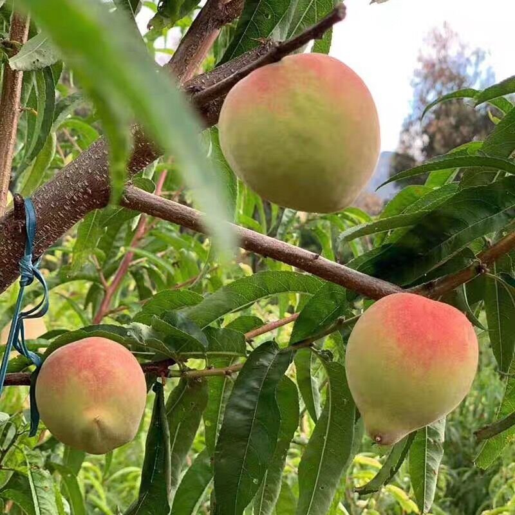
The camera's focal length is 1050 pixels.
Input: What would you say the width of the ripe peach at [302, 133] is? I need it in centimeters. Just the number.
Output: 6.7
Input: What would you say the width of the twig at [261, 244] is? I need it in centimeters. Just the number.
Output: 1.0
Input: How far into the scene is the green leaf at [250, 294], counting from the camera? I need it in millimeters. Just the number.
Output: 615
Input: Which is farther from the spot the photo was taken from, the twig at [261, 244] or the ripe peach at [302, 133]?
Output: twig
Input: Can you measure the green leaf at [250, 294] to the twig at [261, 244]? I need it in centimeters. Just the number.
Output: 7.0
